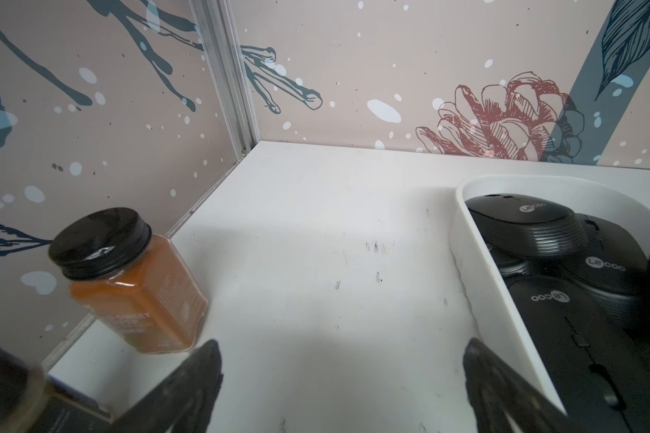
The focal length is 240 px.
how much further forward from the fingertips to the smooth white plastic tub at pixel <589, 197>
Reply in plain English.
To be level with the smooth white plastic tub at pixel <589, 197>, the gripper must still advance 15.7cm.

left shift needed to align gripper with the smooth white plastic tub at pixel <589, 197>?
No

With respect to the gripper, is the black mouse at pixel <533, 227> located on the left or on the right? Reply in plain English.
To line up with the black mouse at pixel <533, 227>, the gripper must shift right.

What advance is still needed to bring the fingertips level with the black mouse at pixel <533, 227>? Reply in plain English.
The fingertips would draw even with the black mouse at pixel <533, 227> after a forward move of 9.4cm.

